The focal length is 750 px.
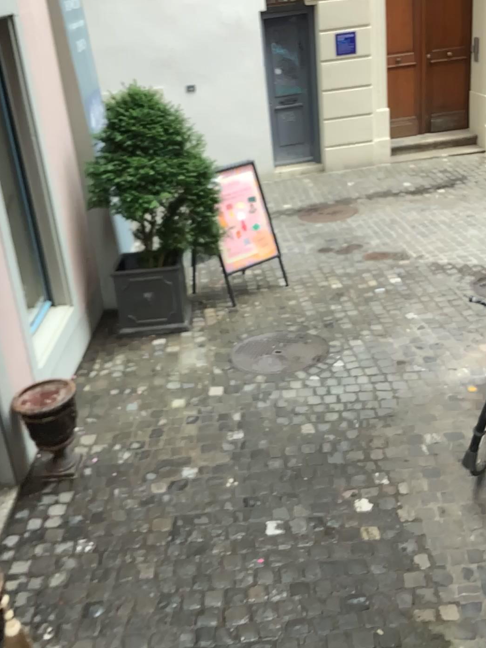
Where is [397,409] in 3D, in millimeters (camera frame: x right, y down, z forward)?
(924, 505, 4525)

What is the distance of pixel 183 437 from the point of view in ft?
14.9

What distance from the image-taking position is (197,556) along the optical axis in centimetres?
363

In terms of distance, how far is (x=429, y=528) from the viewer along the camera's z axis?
11.9 ft

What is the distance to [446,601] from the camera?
3220 millimetres

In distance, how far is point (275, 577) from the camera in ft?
11.3

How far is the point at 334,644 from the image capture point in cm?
310

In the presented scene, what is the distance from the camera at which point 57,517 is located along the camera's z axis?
13.1 ft

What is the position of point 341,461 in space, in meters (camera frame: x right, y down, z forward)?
(0.54, 0.74, 4.15)

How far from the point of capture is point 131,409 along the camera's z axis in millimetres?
4885

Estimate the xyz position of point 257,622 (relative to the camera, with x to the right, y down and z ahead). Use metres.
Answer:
(0.06, 1.24, 3.24)

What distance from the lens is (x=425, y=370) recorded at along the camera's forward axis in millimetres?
4872
